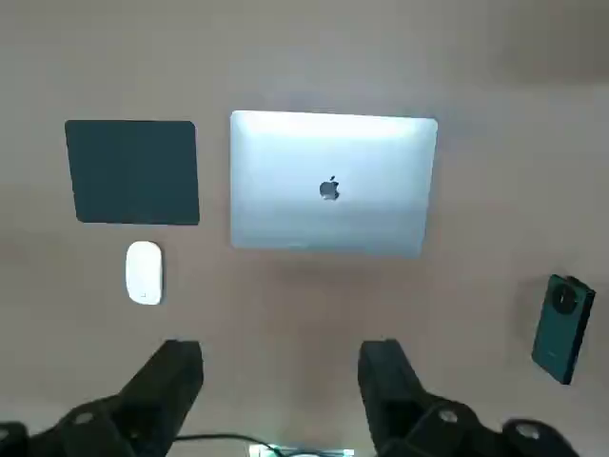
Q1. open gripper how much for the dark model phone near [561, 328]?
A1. 3 inches.

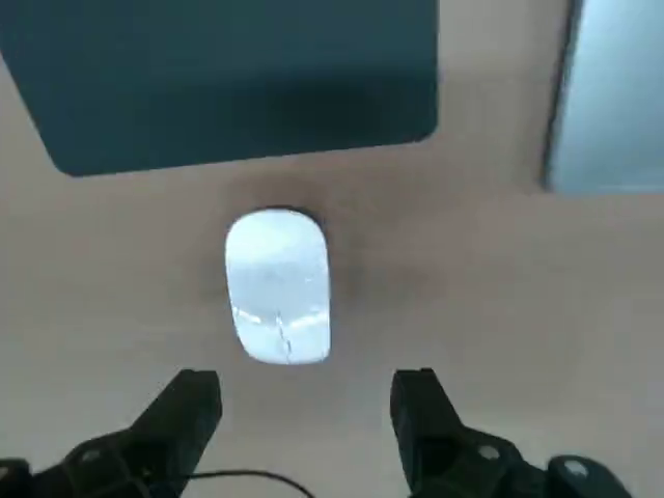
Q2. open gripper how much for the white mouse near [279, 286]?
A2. 2 inches.

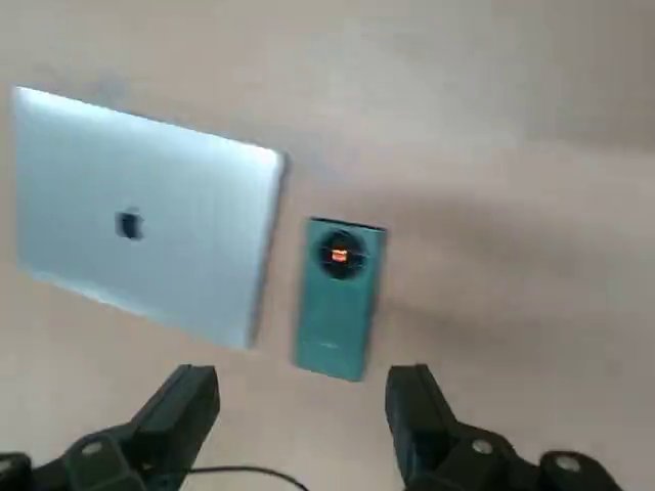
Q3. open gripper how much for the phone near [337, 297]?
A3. 3 inches.

